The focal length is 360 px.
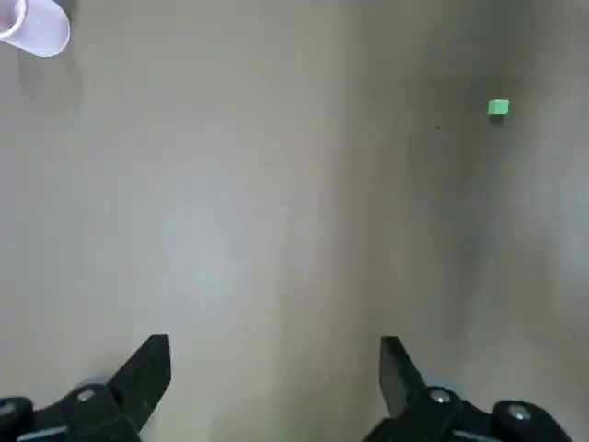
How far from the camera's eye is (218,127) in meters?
0.561

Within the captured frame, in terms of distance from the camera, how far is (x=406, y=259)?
603mm

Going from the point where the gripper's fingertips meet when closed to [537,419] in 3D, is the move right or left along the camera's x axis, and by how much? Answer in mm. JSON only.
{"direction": "right", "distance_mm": 67}

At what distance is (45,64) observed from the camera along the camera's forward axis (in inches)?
21.46

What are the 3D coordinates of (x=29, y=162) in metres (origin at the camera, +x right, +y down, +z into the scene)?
(-0.428, -0.102, 0.569)

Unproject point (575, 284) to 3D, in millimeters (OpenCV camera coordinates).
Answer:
(483, 100, 612)

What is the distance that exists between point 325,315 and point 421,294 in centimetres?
17.1

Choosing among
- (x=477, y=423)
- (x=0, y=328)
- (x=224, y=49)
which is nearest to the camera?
(x=477, y=423)

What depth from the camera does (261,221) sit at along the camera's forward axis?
0.589 meters

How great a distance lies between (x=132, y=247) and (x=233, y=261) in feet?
0.561

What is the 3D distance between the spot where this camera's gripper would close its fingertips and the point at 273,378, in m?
0.541

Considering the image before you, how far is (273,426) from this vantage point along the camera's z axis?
66.6cm

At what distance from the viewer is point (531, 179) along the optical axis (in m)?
0.577

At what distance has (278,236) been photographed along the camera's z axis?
0.594 meters

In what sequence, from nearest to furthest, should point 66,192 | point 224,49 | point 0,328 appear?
point 224,49
point 66,192
point 0,328

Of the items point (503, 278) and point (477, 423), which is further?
point (503, 278)

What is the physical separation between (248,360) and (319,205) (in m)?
0.305

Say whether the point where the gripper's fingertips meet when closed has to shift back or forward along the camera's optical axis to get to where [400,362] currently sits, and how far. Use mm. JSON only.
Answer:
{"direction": "back", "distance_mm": 41}

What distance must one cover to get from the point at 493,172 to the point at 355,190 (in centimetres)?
22.5

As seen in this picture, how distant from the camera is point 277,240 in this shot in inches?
23.45

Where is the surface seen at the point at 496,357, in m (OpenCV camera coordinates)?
(0.361, 0.237, 0.638)

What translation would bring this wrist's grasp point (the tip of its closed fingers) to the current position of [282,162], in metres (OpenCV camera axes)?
(-0.014, -0.152, 0.415)

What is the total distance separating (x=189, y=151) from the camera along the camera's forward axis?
567 mm

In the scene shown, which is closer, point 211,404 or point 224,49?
point 224,49

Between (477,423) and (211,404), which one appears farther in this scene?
(211,404)

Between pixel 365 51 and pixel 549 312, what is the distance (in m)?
0.545

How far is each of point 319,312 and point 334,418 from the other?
0.215m
